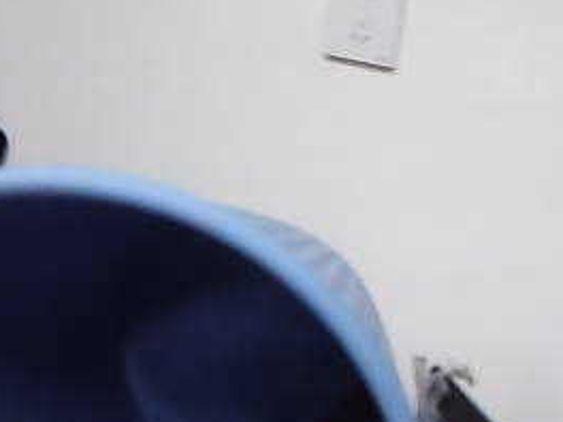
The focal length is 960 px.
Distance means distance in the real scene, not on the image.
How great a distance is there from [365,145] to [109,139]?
31.1 cm

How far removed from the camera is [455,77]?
0.91m

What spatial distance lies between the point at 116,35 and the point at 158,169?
0.498 feet

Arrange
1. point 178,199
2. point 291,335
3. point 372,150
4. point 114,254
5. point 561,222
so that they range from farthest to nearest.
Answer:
point 372,150, point 561,222, point 291,335, point 114,254, point 178,199

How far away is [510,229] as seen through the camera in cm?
90.8

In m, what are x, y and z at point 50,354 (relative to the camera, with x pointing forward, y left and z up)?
(0.177, 0.040, -0.025)

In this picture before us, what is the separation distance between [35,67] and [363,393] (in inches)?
42.10

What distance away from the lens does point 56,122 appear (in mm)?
1142

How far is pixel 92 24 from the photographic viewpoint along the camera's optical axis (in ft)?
3.58

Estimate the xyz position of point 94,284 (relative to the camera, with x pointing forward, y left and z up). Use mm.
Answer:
(179, 33, -13)

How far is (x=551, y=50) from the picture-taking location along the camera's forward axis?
862mm

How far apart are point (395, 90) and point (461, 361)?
282 mm

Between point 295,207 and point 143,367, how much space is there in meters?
0.82

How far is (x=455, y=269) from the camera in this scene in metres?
0.95

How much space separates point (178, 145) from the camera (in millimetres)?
1075

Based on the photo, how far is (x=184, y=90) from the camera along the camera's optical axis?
1.06m

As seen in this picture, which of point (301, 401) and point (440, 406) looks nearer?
point (440, 406)

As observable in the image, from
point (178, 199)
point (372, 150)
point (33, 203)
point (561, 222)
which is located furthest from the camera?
point (372, 150)

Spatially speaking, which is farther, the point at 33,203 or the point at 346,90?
the point at 346,90

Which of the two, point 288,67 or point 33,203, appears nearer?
point 33,203

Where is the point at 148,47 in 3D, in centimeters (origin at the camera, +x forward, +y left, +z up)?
(106.5, 14.1, 17.6)

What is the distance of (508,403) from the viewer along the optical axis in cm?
93.9

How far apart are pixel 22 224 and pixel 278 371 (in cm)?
7.3
